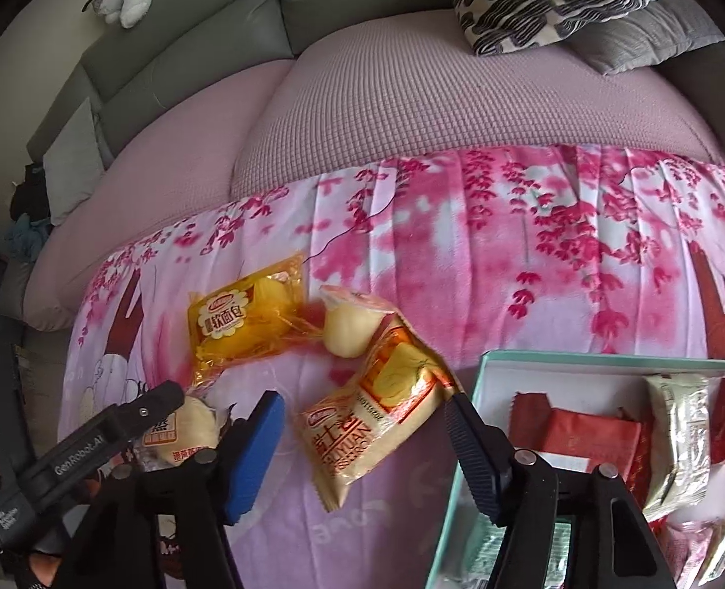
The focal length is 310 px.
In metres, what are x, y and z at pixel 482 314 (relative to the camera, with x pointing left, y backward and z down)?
(-0.074, -0.178, 0.012)

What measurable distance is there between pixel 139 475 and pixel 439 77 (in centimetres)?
41.1

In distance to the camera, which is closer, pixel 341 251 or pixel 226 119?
pixel 341 251

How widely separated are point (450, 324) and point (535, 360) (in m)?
0.058

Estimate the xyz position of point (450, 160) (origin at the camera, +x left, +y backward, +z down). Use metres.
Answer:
(-0.075, -0.237, -0.116)

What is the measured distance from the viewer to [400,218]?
0.225 m

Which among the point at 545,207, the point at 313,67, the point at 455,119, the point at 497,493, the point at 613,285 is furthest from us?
the point at 313,67

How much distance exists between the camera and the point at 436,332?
7.20 inches

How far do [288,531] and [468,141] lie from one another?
13.93 inches

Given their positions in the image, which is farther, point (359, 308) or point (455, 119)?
point (455, 119)

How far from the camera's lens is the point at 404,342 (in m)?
0.161

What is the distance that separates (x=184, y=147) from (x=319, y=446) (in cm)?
57.4

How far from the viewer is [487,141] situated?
0.248 m

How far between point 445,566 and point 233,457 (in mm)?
142

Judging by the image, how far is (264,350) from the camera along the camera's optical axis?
194mm

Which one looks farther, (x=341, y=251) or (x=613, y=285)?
(x=341, y=251)

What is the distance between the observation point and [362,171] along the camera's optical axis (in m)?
0.264

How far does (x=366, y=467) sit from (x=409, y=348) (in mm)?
66

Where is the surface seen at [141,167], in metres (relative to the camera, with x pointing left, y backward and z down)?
(0.490, -0.506, -0.293)

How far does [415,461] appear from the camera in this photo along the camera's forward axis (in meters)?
0.154

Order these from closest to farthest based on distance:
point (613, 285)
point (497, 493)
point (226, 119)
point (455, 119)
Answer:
point (497, 493), point (613, 285), point (455, 119), point (226, 119)

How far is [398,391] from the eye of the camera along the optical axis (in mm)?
140

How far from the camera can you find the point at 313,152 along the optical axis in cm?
31.1
